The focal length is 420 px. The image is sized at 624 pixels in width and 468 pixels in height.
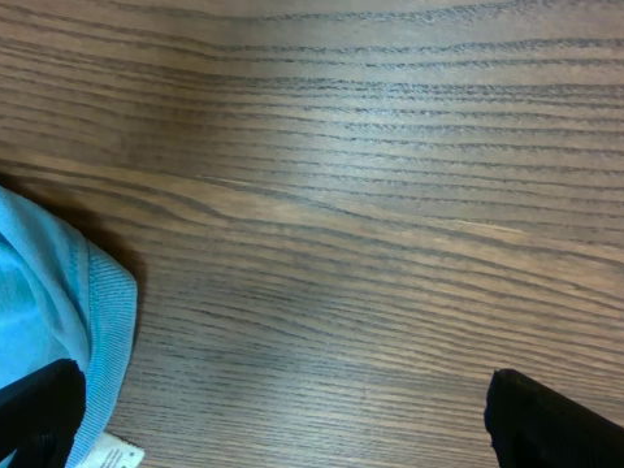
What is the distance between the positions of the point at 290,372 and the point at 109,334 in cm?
8.0

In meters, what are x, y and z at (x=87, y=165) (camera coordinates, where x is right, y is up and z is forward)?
(-0.089, 0.027, 0.162)

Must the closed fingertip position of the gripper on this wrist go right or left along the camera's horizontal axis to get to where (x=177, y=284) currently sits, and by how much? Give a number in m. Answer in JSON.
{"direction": "left", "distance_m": 0.051}

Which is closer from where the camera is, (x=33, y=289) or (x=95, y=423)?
(x=33, y=289)

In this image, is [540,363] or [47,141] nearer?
[47,141]

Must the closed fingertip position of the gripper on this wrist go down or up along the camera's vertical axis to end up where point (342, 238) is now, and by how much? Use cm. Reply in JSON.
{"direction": "up", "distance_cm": 3.2}

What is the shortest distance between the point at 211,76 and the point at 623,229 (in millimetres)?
188

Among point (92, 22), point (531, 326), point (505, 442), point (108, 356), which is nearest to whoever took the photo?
point (505, 442)

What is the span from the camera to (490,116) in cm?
17.5

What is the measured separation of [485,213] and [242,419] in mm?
144

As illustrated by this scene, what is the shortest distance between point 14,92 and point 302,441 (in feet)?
0.638

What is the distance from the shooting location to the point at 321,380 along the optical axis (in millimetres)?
196

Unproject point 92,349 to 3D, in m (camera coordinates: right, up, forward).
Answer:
(-0.093, -0.049, 0.173)

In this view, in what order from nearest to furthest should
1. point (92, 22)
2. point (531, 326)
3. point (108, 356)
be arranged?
point (92, 22), point (108, 356), point (531, 326)

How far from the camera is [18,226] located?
147 millimetres

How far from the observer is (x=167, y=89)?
15.9 centimetres

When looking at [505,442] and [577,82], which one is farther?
[577,82]

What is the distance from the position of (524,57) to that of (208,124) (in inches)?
5.01

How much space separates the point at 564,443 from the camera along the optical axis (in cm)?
7.2

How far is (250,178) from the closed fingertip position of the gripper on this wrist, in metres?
0.096

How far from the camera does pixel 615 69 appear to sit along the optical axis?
0.576 feet

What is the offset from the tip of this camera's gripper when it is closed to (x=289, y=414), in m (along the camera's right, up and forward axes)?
(-0.004, -0.051, 0.103)

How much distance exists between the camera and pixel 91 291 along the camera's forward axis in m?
0.161

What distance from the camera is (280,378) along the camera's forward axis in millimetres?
193

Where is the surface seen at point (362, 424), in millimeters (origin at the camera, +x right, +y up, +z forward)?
(24, -92, 203)

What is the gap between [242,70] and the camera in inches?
6.32

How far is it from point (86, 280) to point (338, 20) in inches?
5.45
